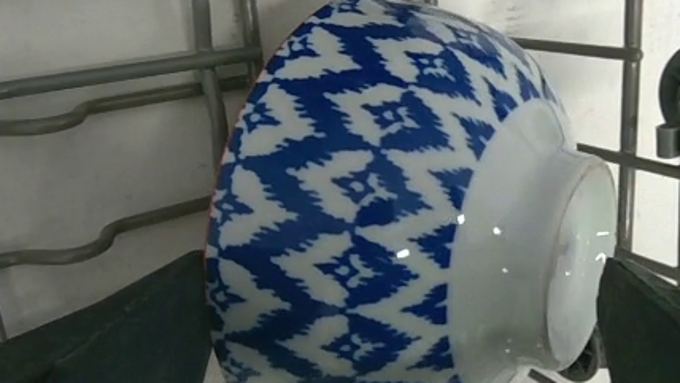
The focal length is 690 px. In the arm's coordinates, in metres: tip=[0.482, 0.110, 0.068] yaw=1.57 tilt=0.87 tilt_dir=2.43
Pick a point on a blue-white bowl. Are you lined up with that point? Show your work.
Blue-white bowl: pixel (390, 231)
Going straight down, the gripper lands at: (406, 264)
Offset right in the image ~ -0.017 m
Offset up in the image ~ 0.016 m
Image right, in the arm's axes = (cos(yaw), sin(yaw)) = (cos(1.57), sin(1.57)) = (0.001, 1.000)
Image up, in the arm's axes = (-sin(yaw), cos(yaw)) = (-1.000, 0.001)
Move = offset right * image right + offset up * image up = -0.017 * (0.001, 1.000) + 0.016 * (-1.000, 0.001) = (-0.016, -0.017) m
Goal = tip + move = (0.482, 0.110) + (-0.016, -0.017) = (0.466, 0.093) m
Distance to move = sqrt((-0.016)**2 + (-0.017)**2) = 0.023 m
Lined up (within 0.02 m)? 0.023 >= 0.02, so no
